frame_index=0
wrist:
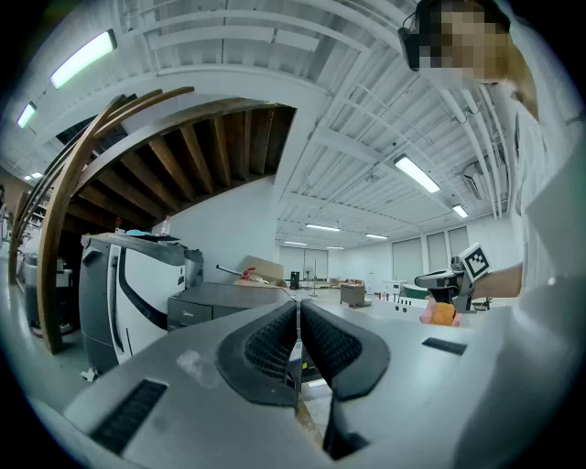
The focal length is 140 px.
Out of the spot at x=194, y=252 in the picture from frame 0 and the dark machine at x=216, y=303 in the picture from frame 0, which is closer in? dark machine at x=216, y=303 in the picture from frame 0
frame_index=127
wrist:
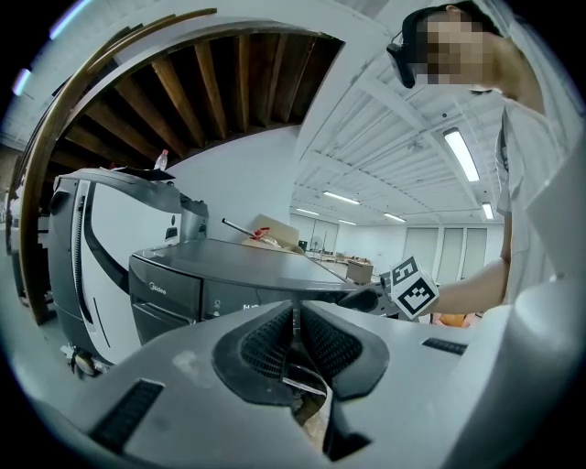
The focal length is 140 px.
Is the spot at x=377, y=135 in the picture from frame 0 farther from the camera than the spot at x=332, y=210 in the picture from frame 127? Nope.
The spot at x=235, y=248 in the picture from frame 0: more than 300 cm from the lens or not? Nope.
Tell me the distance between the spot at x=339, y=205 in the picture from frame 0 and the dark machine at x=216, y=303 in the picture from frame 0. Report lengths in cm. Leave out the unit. 315
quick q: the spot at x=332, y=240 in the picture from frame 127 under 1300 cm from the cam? Yep.
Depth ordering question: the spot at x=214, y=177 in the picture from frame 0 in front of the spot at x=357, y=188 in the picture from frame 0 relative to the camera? Yep.
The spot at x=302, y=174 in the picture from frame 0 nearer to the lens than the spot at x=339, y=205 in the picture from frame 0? Yep.
